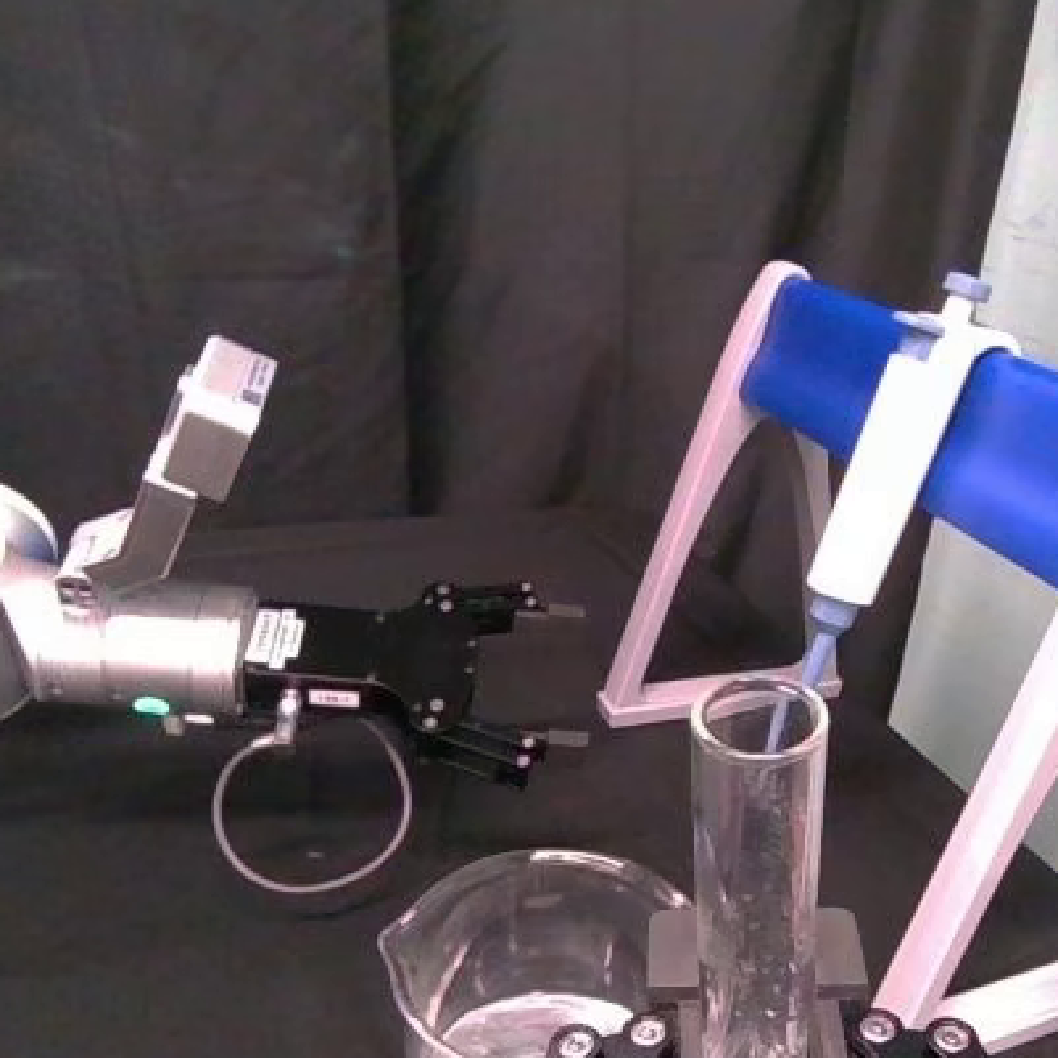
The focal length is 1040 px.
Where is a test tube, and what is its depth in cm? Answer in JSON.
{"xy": [755, 787], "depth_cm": 12.3}
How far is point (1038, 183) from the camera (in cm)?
86.6
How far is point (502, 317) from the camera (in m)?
0.842
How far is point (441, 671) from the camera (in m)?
0.457
